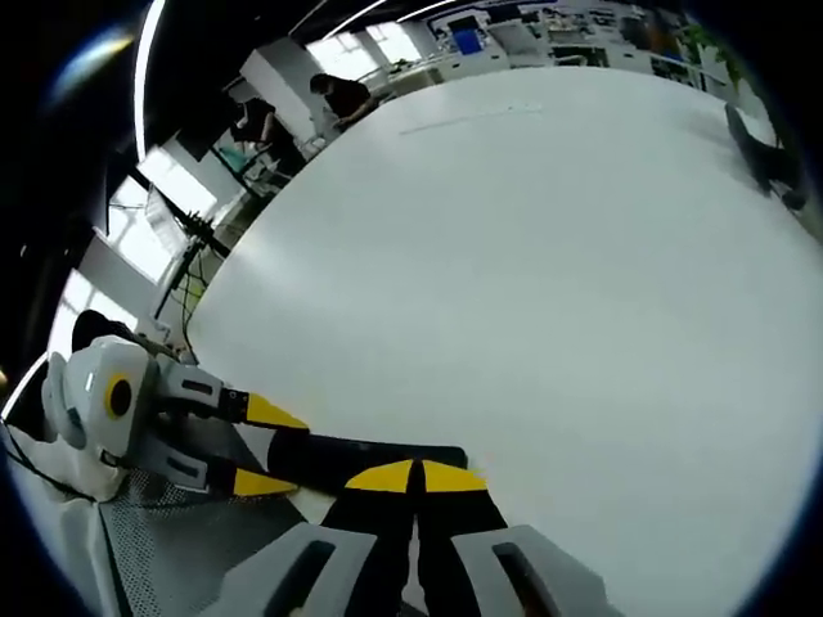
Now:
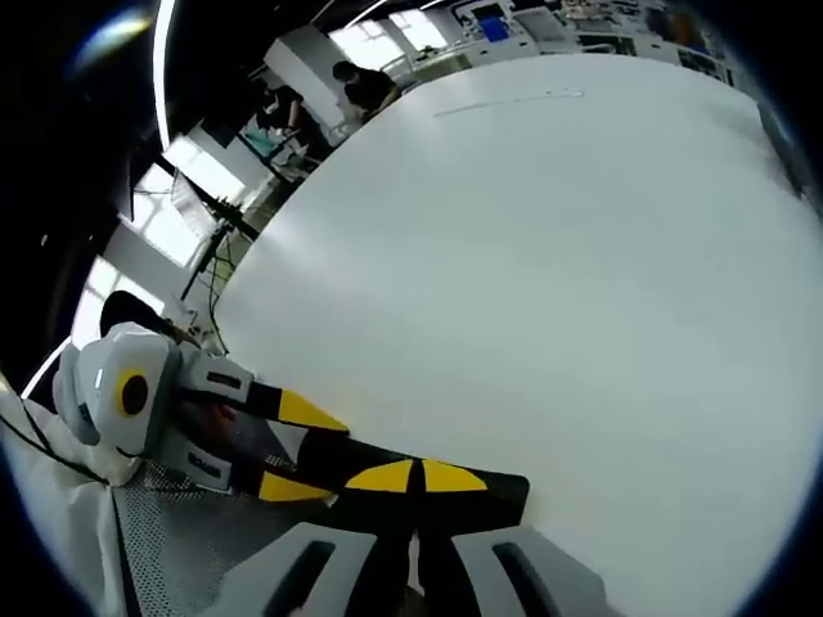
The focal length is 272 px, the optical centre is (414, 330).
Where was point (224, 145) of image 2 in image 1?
[198, 159]
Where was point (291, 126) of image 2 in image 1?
[263, 140]
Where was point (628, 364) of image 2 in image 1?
[566, 361]
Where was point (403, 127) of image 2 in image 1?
[368, 144]
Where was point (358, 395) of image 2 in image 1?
[320, 401]
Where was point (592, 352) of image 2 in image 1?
[530, 352]
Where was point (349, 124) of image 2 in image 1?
[320, 138]
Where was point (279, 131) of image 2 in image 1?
[252, 145]
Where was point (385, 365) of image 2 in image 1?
[343, 373]
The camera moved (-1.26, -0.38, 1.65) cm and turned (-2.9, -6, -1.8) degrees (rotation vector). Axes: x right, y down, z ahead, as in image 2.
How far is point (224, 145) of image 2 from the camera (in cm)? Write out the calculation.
Same point in image 1: (198, 159)
Lens distortion: too large to triangulate
Depth ≈ 122.3 cm
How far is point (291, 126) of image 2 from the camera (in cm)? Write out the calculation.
Same point in image 1: (263, 140)
Lens distortion: too large to triangulate
Depth ≈ 162.0 cm
